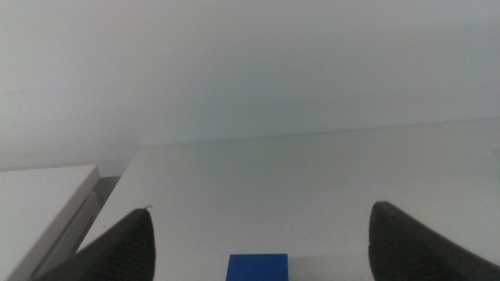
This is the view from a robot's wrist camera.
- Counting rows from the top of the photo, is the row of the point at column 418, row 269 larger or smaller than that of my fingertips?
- larger
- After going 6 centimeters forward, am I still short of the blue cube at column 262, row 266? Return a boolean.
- true
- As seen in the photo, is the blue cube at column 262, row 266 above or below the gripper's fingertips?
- below
